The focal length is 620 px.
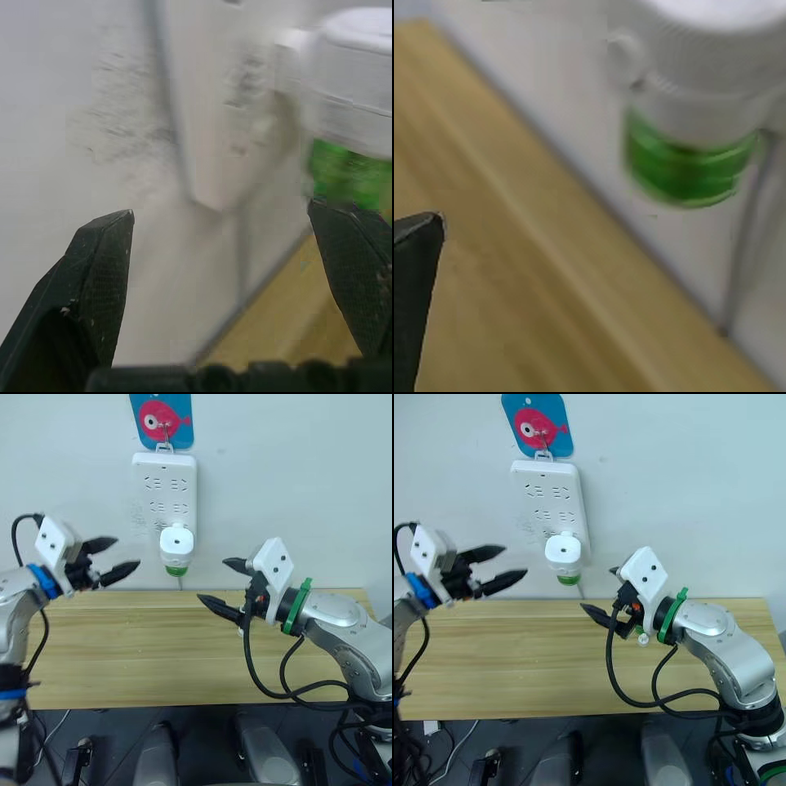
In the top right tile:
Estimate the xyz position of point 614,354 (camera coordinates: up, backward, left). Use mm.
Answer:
(-98, -386, -15)

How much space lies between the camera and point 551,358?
1.254 ft

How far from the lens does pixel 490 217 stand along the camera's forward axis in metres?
0.460

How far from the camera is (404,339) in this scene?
84mm

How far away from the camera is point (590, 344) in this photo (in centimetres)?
39.0

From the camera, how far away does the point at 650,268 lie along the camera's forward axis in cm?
42.8

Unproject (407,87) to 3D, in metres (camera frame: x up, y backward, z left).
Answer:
(0.102, -0.578, 0.172)

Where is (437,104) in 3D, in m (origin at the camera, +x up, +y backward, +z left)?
(0.083, -0.560, 0.139)

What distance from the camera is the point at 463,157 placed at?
508 mm

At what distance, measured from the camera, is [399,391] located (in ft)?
0.267

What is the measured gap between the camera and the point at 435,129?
533 millimetres

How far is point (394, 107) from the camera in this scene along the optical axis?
0.555 m
